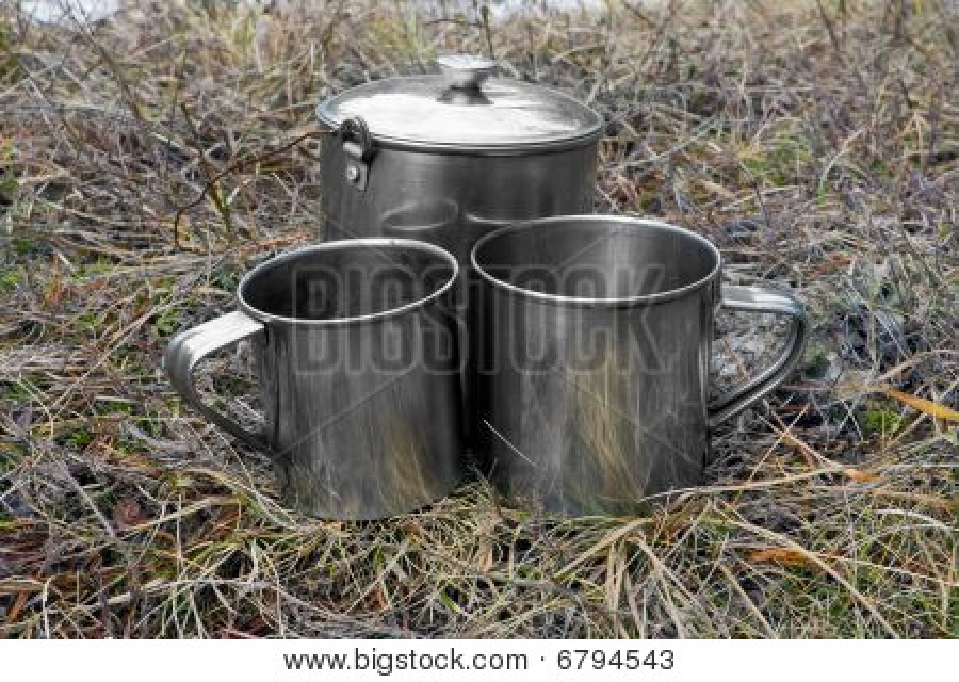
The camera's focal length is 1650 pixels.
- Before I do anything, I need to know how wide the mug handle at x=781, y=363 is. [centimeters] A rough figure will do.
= 3
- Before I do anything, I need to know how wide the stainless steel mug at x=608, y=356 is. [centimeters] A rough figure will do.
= 10
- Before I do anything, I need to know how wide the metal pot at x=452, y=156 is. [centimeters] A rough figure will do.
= 10
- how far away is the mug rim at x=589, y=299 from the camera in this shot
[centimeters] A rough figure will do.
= 55
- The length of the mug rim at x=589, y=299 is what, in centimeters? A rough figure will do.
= 8
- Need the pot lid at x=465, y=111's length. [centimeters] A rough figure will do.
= 11
